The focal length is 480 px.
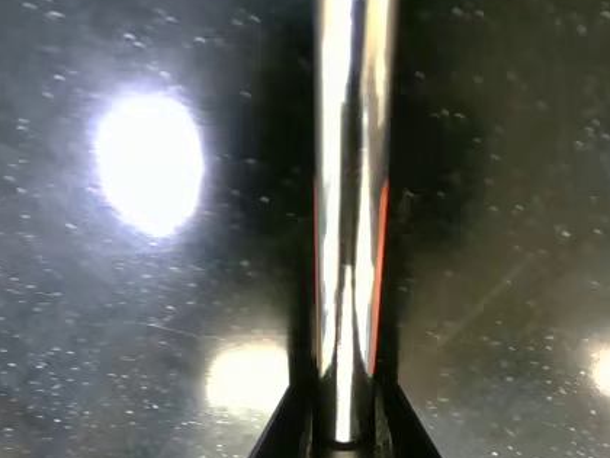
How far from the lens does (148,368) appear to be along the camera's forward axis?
0.098 m

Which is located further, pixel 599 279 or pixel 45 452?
pixel 45 452

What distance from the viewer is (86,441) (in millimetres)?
109

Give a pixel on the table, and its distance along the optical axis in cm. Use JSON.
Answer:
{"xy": [148, 162], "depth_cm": 7.8}

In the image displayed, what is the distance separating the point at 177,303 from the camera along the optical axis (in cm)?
9.1

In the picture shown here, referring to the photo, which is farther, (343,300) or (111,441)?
(111,441)

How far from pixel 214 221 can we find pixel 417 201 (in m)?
0.034

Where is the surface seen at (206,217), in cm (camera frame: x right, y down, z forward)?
(-1.6, -0.2, 8.2)

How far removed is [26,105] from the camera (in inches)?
2.97

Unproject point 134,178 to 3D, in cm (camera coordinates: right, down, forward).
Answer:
(-2.7, -0.8, 7.9)

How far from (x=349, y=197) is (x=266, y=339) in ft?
0.114

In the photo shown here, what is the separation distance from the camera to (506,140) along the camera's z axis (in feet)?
0.238

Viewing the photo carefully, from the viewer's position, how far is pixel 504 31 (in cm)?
6.6

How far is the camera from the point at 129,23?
0.069 metres

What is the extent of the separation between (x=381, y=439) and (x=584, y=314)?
0.046 meters

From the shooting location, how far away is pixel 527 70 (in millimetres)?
68

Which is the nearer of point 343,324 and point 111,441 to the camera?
point 343,324
